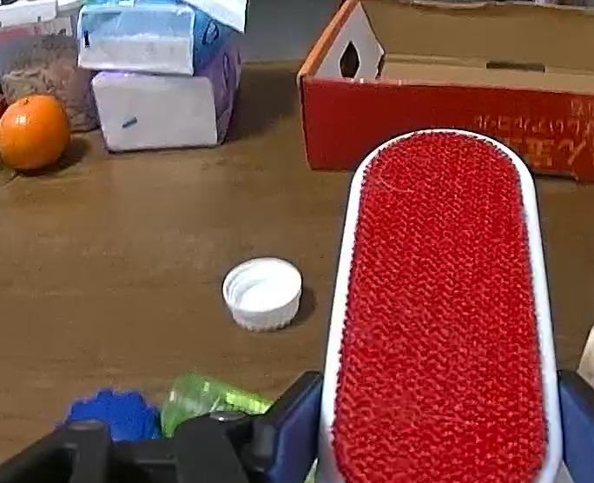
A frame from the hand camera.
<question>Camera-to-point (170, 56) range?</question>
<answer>~0.469 m.</answer>
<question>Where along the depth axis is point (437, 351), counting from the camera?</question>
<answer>~0.140 m.</answer>
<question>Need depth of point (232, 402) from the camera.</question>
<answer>~0.269 m.</answer>
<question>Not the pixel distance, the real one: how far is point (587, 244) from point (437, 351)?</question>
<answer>~0.274 m.</answer>
